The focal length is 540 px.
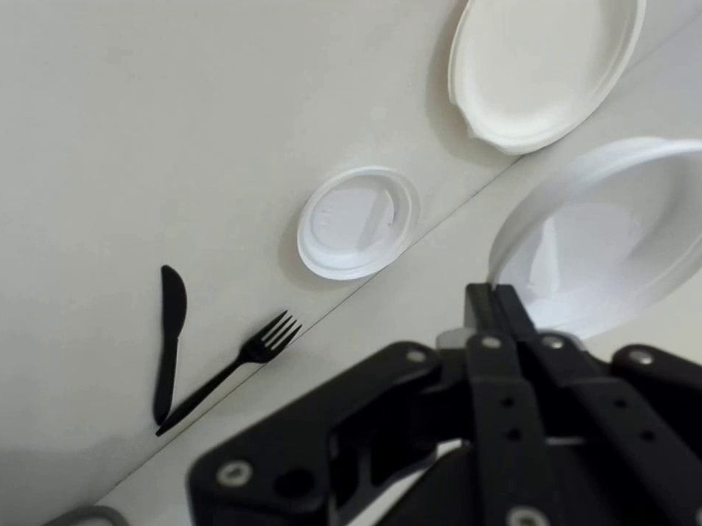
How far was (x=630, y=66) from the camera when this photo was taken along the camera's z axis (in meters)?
0.40

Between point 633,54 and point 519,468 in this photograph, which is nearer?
point 519,468

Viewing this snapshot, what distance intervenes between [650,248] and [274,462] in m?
0.17

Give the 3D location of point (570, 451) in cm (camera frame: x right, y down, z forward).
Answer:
(3.8, 3.3, 9.2)

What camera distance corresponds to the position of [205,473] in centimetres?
8.7

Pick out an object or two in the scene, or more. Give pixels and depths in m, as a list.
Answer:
- black fork (263, 347): 0.420 m

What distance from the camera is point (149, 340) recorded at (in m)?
0.39

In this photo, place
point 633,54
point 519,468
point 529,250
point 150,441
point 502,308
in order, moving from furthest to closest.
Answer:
point 150,441 → point 633,54 → point 529,250 → point 502,308 → point 519,468

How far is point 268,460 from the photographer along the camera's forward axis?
89 mm

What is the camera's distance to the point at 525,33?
1.120ft

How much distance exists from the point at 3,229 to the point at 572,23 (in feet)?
1.20

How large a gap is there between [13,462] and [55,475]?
1.40 inches

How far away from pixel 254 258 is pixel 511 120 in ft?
0.68

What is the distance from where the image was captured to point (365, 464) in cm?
10.8

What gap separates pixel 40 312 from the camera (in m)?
0.34

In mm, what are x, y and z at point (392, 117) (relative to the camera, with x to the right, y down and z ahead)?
(27, -94, 347)

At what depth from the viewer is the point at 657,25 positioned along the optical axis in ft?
1.25

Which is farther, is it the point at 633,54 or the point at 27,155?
the point at 633,54
